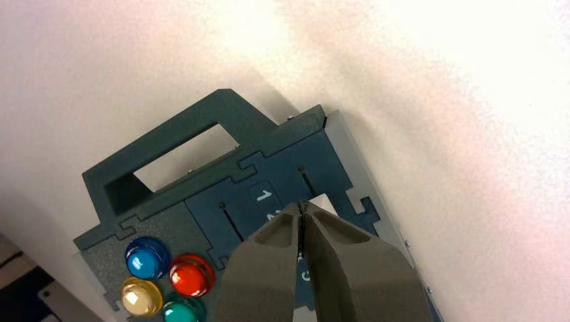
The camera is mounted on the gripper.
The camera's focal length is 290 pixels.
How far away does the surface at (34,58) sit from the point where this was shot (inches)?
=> ~10.7in
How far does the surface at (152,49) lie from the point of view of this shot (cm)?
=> ~25.3cm
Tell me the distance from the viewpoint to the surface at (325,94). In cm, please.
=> ~24.0cm
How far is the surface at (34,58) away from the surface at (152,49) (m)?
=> ~0.124m
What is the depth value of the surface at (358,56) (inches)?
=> ~9.0in
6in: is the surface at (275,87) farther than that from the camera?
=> yes
